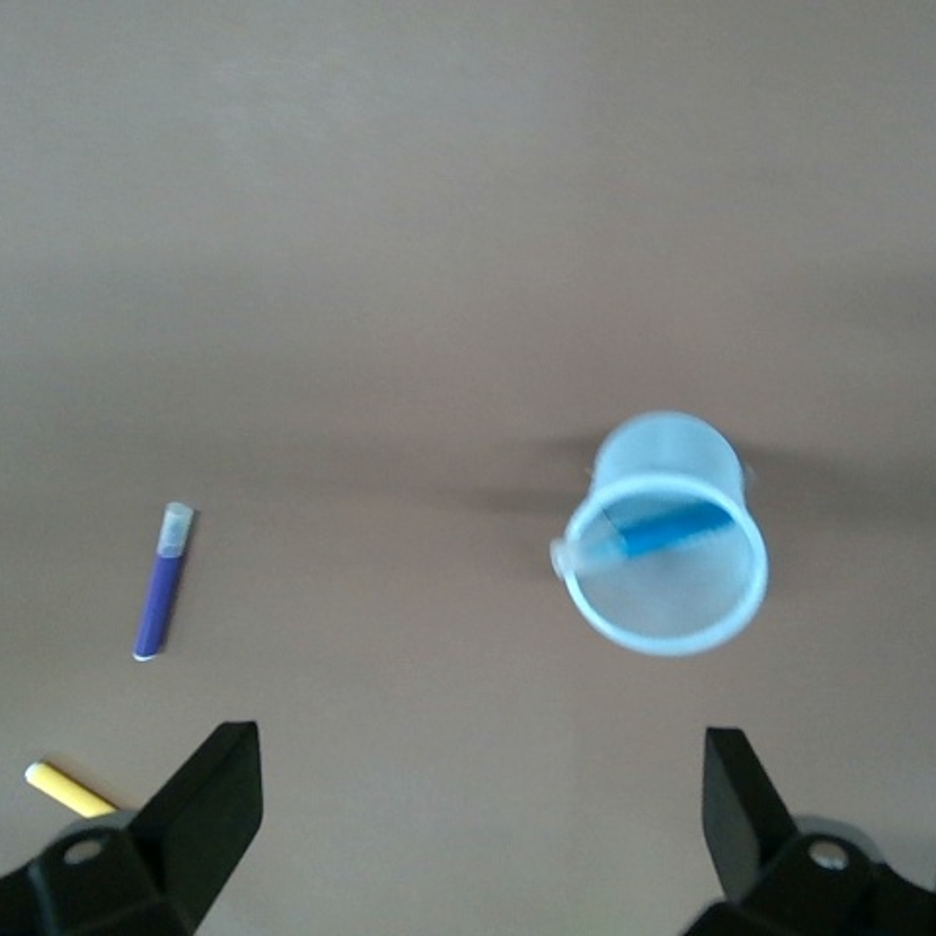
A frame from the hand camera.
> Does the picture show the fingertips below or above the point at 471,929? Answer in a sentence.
The fingertips appear above the point at 471,929 in the picture.
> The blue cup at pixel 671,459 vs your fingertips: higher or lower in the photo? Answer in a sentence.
In the photo, the blue cup at pixel 671,459 appears higher than the fingertips.
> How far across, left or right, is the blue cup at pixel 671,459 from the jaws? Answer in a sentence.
To line the gripper up with the blue cup at pixel 671,459, it needs to move 0.074 m right.
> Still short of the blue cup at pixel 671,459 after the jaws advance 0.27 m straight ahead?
no
